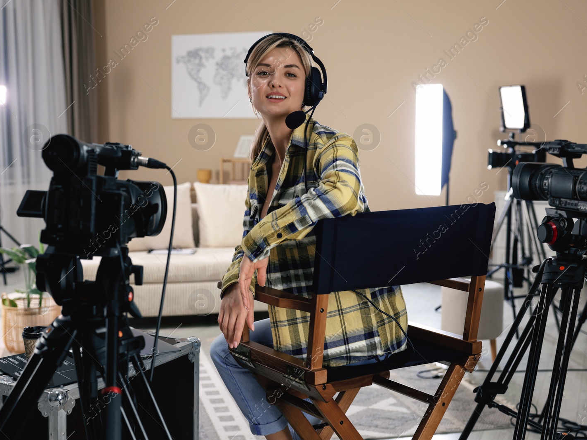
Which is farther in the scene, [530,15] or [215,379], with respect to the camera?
[530,15]

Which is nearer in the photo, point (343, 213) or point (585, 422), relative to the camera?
point (343, 213)

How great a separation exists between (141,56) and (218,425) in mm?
4977

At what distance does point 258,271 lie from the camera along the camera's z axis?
120 cm

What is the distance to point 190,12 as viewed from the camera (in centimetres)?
592

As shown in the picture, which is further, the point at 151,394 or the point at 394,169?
the point at 394,169

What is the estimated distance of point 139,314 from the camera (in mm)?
894

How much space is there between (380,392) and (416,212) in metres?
1.42

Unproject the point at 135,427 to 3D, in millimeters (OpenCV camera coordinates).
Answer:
(-283, 370, 959)

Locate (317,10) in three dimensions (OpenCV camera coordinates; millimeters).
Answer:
(251, -2245, 5778)

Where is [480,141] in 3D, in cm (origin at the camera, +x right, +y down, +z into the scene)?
(191, -80, 554)

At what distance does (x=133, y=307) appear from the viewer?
2.94 feet

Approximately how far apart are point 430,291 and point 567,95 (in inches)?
97.7

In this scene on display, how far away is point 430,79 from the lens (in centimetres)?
559

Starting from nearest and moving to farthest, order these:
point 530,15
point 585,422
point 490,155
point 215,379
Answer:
point 585,422
point 215,379
point 490,155
point 530,15

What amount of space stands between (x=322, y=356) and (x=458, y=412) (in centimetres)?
124

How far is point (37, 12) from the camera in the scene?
526cm

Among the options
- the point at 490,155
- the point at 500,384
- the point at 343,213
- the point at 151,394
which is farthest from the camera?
the point at 490,155

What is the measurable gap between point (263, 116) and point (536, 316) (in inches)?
35.4

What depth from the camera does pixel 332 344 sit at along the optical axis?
122 centimetres

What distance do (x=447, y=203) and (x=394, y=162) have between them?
783 mm

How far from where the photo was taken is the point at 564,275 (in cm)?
143

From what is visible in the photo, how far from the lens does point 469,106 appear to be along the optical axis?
18.1ft
